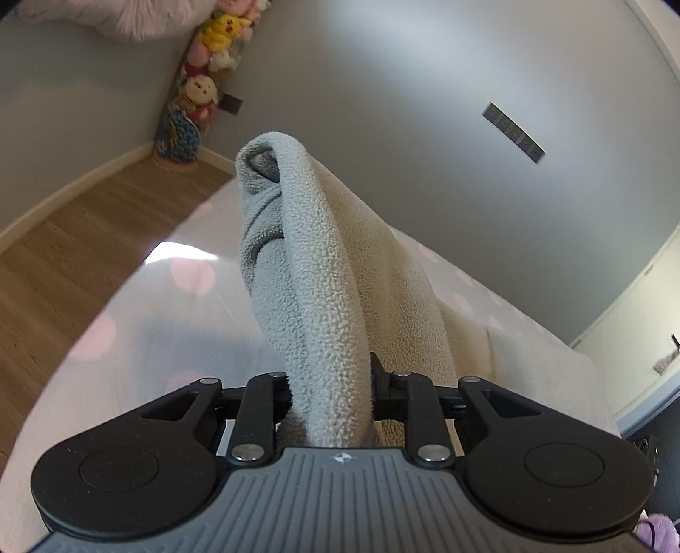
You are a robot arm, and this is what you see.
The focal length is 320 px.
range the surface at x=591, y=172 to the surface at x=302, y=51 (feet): 5.7
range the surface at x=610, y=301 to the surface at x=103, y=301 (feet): 10.1
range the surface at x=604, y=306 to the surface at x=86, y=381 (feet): 9.5
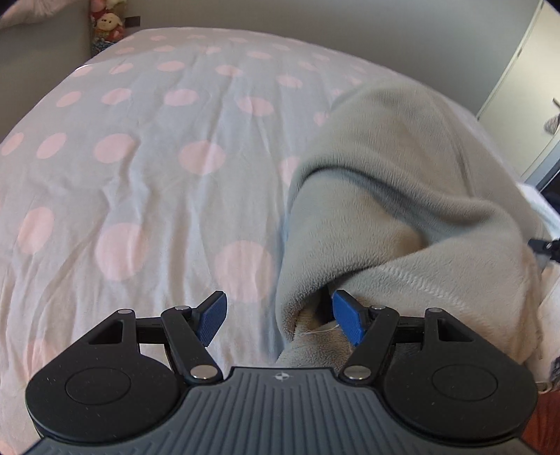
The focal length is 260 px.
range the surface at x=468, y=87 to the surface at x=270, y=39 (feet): 6.1
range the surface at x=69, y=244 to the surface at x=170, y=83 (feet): 1.3
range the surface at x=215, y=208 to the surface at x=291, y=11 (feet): 5.6
